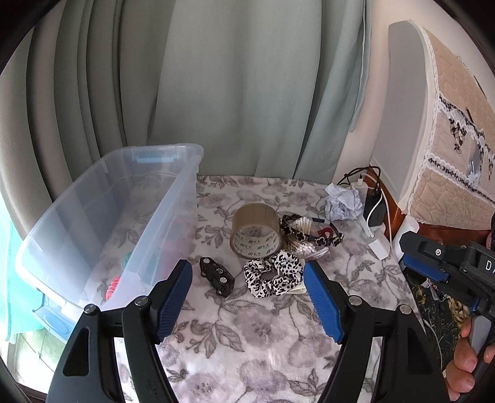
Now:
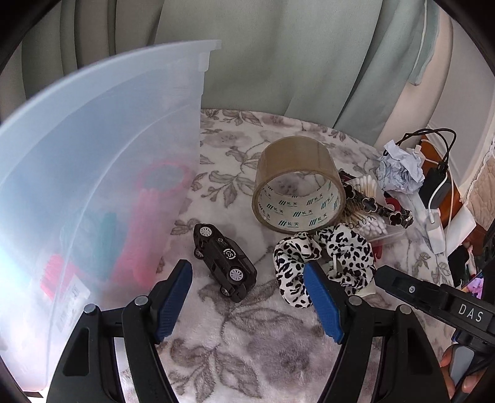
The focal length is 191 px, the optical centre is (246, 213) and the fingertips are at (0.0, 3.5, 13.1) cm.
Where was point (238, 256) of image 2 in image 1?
[224, 271]
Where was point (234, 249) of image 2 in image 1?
[222, 268]
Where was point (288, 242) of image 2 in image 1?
[250, 263]
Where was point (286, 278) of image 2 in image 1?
[250, 281]
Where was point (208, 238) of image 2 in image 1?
[208, 264]
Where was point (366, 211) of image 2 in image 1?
[299, 240]
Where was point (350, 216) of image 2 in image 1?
[291, 244]
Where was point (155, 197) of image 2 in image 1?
[173, 243]
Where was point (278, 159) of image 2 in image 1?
[242, 218]
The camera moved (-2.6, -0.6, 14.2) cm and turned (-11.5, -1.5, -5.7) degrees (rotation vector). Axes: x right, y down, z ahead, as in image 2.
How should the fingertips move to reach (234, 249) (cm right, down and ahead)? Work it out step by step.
Same point in image 1: (222, 268)
Lens distortion: too large to triangulate
Depth by eye ≈ 15.0 cm
Right of the camera = (x - centre x) * depth / focal length = (234 - 246) * 15.0 / 191 = -0.9 cm
Down from the camera = (y - centre y) * depth / focal length = (249 - 213) * 15.0 / 191 = 2.8 cm
From the fingertips = (right, down, depth) - fingertips = (-0.9, 2.8, 15.0) - (0.0, 3.5, 13.1) = (-0.9, -0.7, 1.9) cm
Between the fingers? no
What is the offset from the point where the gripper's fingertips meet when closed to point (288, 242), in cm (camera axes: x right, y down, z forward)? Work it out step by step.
Same point in image 1: (250, 263)
Lens distortion: small
Corrected for the turn = (250, 263) rotated by (11.5, 1.5, 5.7) degrees = (252, 224)
Disparity in x = 252 - 288 = -36 px
Pixels from centre = 252 - 246 = 6 px
Depth = (focal length * move right - pixels from centre * move ahead) / disparity = (191 * (-2.6) - 6 * 14.2) / (-36) = (-496.6 - 85.2) / (-36) = -581.8 / (-36) = 16.2 cm
Right of the camera = (x - centre x) * depth / focal length = (288 - 246) * 16.2 / 191 = 3.6 cm
Down from the camera = (y - centre y) * depth / focal length = (242 - 213) * 16.2 / 191 = 2.5 cm
From the fingertips = (right, down, depth) - fingertips = (3.6, 2.5, 16.2) - (0.0, 3.5, 13.1) = (3.6, -1.0, 3.1) cm
Between the fingers? no
